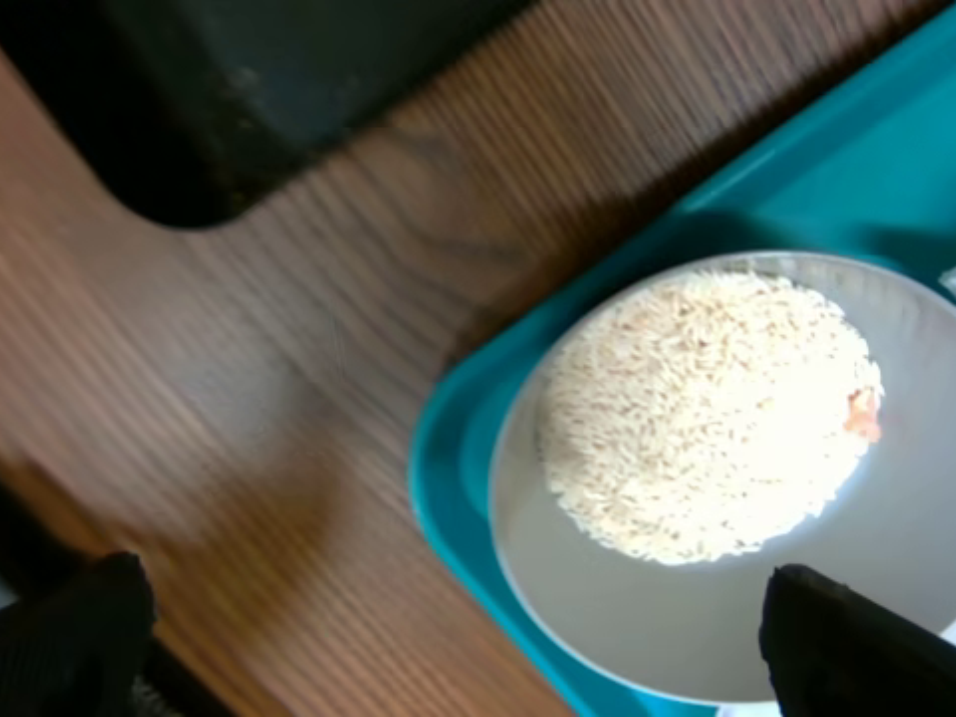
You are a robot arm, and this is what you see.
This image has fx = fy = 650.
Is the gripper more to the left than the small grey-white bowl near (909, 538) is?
Yes
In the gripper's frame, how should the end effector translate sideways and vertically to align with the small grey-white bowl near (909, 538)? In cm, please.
11.9 centimeters to the right; 4.3 centimeters down
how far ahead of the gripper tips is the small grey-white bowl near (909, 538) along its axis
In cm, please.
5.9 centimeters
